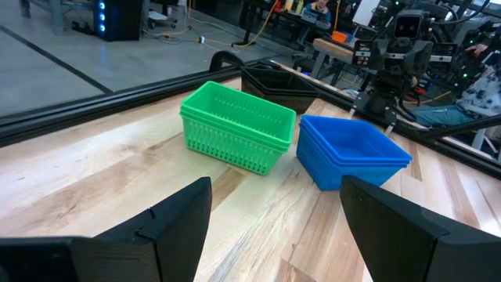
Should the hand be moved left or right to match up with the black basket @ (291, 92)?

Right

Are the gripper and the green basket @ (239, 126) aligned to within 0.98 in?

No

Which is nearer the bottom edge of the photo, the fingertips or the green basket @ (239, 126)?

The fingertips

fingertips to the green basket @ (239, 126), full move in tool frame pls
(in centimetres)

2.8 cm left, then 3.5 cm down, then 21.5 cm forward

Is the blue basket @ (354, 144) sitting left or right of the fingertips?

Right

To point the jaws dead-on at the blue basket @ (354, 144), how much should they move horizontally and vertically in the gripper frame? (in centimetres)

17.3 cm right, then 10.3 cm down

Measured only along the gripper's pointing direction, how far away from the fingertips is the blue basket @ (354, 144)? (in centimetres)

~33.6 cm

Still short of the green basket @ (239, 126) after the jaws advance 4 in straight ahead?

Yes

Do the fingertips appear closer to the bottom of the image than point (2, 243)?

No

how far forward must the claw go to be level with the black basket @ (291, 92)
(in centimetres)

~43.5 cm

